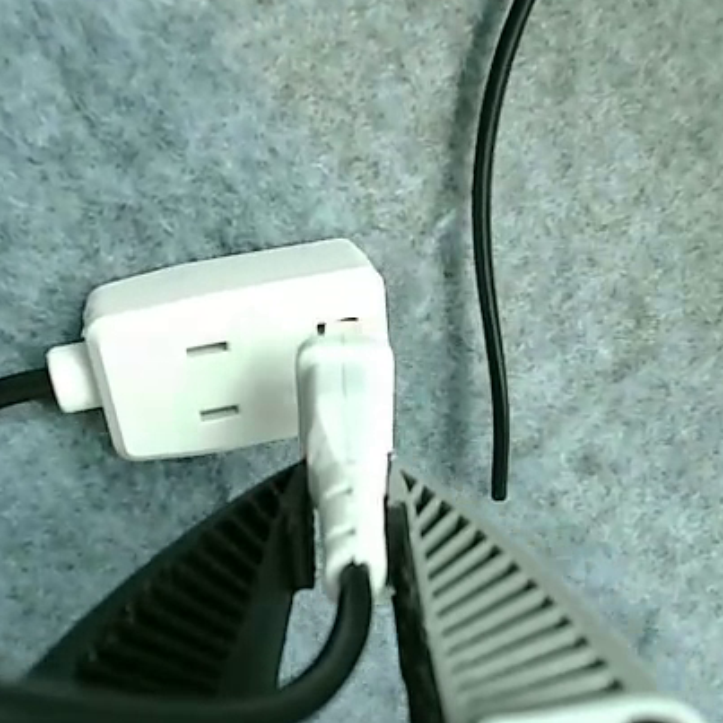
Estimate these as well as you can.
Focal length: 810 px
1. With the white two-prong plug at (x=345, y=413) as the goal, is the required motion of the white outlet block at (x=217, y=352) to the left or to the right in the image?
Right
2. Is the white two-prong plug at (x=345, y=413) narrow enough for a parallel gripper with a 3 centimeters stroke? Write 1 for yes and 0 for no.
1
